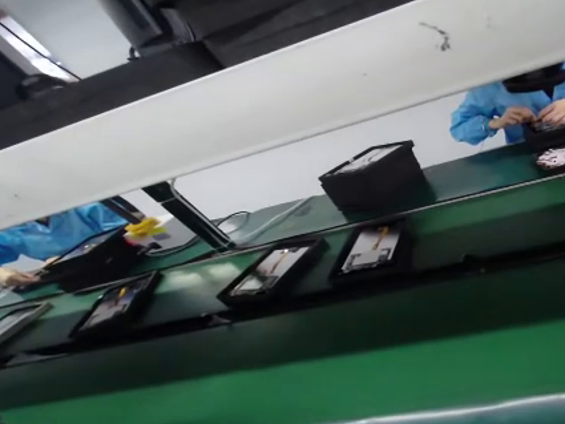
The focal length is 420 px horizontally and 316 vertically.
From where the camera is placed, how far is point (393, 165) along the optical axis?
105.5 cm

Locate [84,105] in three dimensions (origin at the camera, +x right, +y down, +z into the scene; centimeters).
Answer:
(-9.5, -7.3, 29.0)

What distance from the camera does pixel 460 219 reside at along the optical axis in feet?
2.531

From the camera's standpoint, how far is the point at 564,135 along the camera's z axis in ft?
3.061

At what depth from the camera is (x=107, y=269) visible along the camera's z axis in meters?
1.541

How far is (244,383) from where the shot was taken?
2.061 feet

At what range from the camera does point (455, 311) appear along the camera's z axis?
522mm

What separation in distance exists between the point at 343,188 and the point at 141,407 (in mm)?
682

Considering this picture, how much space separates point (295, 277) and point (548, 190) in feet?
1.880

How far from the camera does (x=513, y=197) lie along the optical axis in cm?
76.3

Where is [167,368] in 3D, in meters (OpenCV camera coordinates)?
(-0.182, 0.352, 0.785)

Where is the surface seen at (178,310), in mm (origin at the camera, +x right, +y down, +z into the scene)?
(-212, 293, 1045)

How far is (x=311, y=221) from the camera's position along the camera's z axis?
1.156 meters

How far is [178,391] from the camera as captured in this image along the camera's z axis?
2.262ft
